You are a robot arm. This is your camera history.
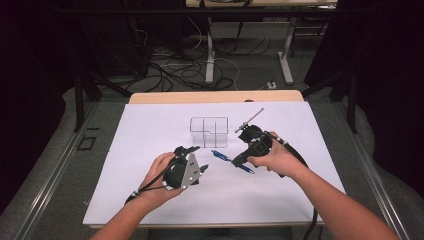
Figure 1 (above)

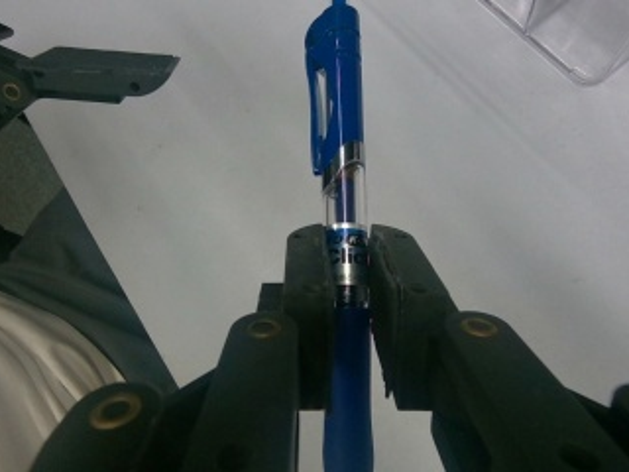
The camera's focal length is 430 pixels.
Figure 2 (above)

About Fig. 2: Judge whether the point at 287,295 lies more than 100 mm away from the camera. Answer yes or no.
No.
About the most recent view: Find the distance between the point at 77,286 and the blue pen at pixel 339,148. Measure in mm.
278 mm.
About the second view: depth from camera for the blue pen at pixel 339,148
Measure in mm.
92 mm.
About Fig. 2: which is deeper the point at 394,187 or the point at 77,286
The point at 77,286.
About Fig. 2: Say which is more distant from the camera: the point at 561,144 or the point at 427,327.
The point at 561,144.
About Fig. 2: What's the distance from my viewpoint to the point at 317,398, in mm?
75 mm.
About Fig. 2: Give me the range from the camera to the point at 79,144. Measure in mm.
289 mm.
